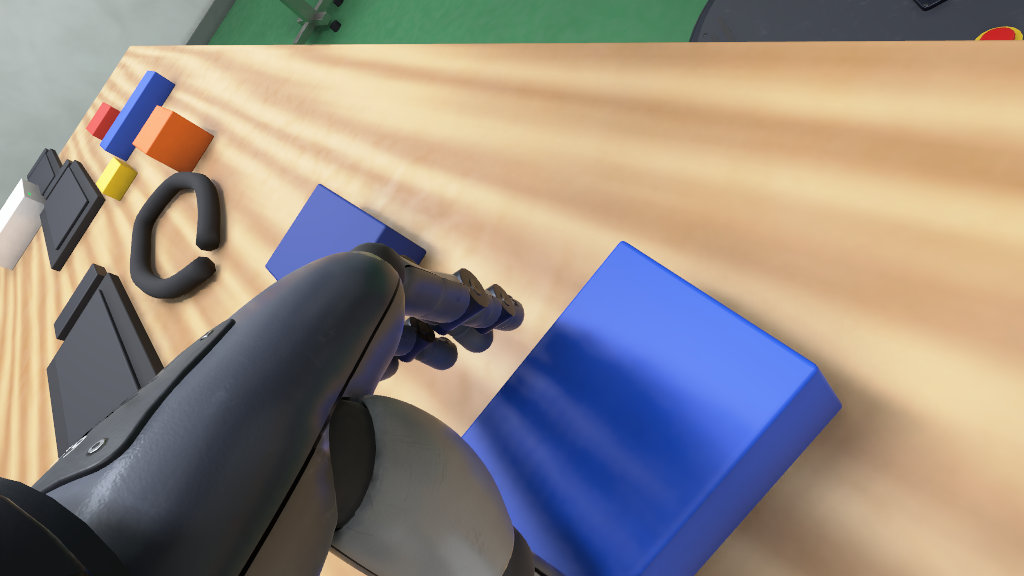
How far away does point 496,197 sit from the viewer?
36.3 cm

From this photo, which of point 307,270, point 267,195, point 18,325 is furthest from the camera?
point 18,325

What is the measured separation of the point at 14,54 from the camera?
3.869 meters

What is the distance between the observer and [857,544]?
0.596 ft

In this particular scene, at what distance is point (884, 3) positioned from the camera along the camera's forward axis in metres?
0.795

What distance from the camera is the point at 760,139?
264 millimetres

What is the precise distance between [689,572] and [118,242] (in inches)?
38.69

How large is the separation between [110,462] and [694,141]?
278 millimetres

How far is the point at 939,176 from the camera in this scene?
0.211 metres

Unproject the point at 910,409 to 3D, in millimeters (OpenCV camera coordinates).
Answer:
(136, 42, 188)

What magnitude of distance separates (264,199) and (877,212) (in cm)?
56.2

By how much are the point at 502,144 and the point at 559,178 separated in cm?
6.8

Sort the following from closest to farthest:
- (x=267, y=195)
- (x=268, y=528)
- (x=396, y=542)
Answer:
1. (x=268, y=528)
2. (x=396, y=542)
3. (x=267, y=195)

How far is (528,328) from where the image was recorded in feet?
0.992

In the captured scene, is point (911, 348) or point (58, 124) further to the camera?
point (58, 124)

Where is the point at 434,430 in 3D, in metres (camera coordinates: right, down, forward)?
(-0.014, 0.027, 0.103)

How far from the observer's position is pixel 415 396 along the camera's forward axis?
13.14 inches

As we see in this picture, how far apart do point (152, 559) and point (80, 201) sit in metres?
1.316

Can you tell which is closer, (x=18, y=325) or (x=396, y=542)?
(x=396, y=542)

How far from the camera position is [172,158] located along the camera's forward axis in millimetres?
769

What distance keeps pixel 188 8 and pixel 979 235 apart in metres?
5.537

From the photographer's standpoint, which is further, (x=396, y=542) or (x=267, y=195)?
(x=267, y=195)

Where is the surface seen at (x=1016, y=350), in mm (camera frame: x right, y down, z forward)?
(163, 20, 177)
